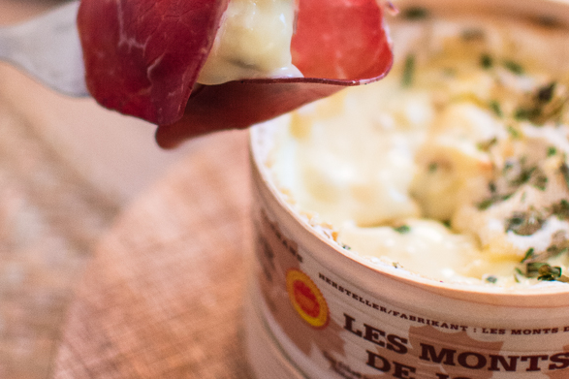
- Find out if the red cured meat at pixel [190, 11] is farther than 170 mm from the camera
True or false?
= true
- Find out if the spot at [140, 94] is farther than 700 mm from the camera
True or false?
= false
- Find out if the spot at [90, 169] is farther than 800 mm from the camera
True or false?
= false
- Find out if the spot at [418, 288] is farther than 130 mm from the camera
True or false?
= true
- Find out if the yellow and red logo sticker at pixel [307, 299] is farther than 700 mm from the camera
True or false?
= false
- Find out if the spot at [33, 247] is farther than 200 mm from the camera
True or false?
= true
